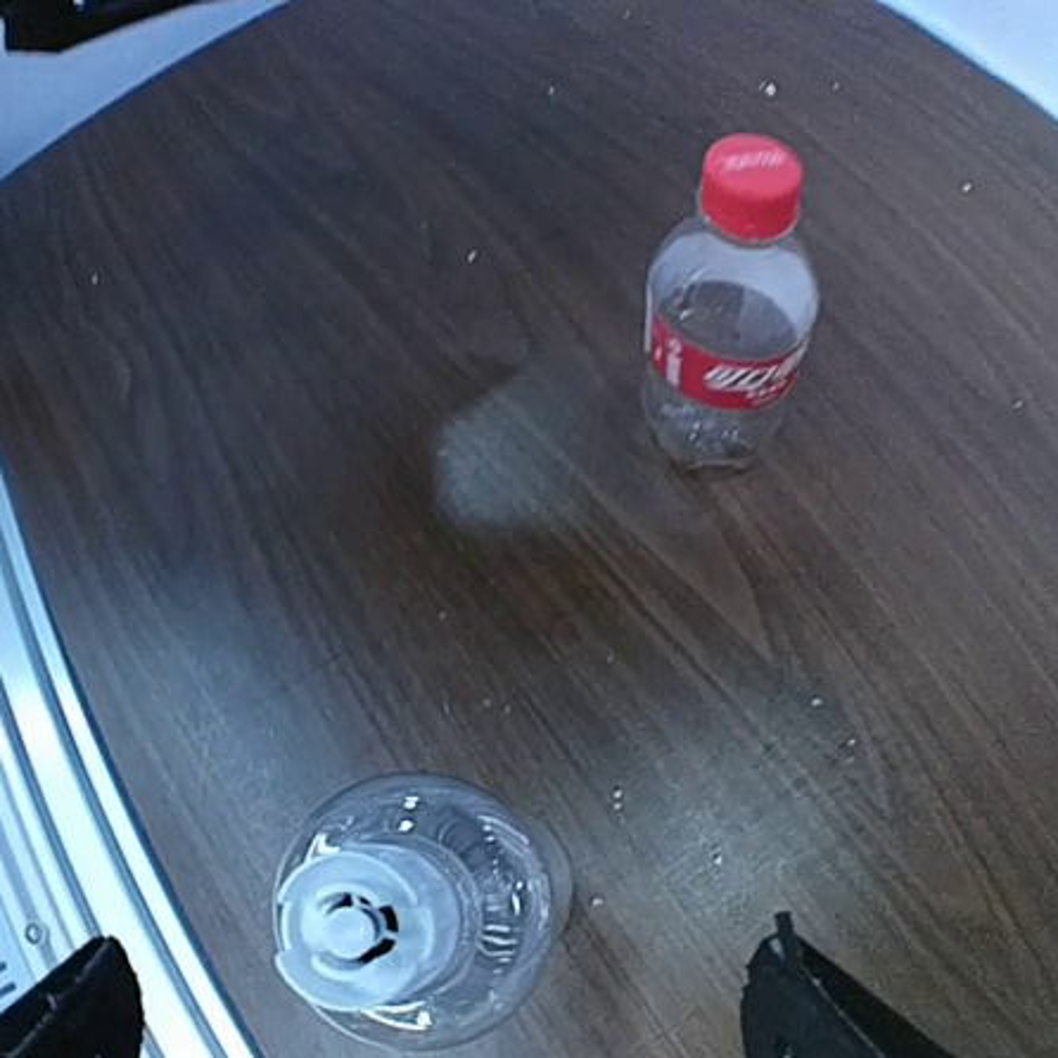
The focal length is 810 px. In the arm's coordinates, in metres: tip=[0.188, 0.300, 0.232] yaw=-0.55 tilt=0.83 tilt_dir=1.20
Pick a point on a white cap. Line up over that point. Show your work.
White cap: at (366, 912)
Spot straight below the gripper: (510, 950)
Error right in the image ~ -0.021 m
Error up in the image ~ 0.009 m
Image right, in the arm's axes = (cos(yaw), sin(yaw)) = (cos(-0.55), sin(-0.55)) = (0.853, -0.523)
Image up, in the arm's axes = (-sin(yaw), cos(yaw)) = (0.523, 0.853)
Move = error right * image right + error up * image up = -0.021 * (0.853, -0.523) + 0.009 * (0.523, 0.853) = (-0.013, 0.019) m
Goal = tip + move = (0.188, 0.300) + (-0.013, 0.019) = (0.175, 0.319) m
Length of the move = sqrt((-0.013)**2 + 0.019**2) = 0.023 m
Lined up before the move (within 0.02 m)? 0.023 >= 0.02, so no
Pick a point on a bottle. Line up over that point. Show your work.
Bottle: at (731, 295)
Spot straight below the gripper: (510, 950)
Error right in the image ~ 0.079 m
Error up in the image ~ 0.183 m
Image right, in the arm's axes = (cos(yaw), sin(yaw)) = (cos(-0.55), sin(-0.55)) = (0.853, -0.523)
Image up, in the arm's axes = (-sin(yaw), cos(yaw)) = (0.523, 0.853)
Move = error right * image right + error up * image up = 0.079 * (0.853, -0.523) + 0.183 * (0.523, 0.853) = (0.163, 0.115) m
Goal = tip + move = (0.188, 0.300) + (0.163, 0.115) = (0.351, 0.415) m
Length of the move = sqrt(0.163**2 + 0.115**2) = 0.199 m
Lined up before the move (within 0.02 m)? 0.199 >= 0.02, so no
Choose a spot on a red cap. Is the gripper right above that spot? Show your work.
Red cap: at (753, 171)
Spot straight below the gripper: (510, 950)
Error right in the image ~ 0.085 m
Error up in the image ~ 0.195 m
Image right, in the arm's axes = (cos(yaw), sin(yaw)) = (cos(-0.55), sin(-0.55)) = (0.853, -0.523)
Image up, in the arm's axes = (-sin(yaw), cos(yaw)) = (0.523, 0.853)
Move = error right * image right + error up * image up = 0.085 * (0.853, -0.523) + 0.195 * (0.523, 0.853) = (0.174, 0.122) m
Goal = tip + move = (0.188, 0.300) + (0.174, 0.122) = (0.362, 0.422) m
Length of the move = sqrt(0.174**2 + 0.122**2) = 0.213 m
Lined up (within 0.02 m)? 0.213 >= 0.02, so no
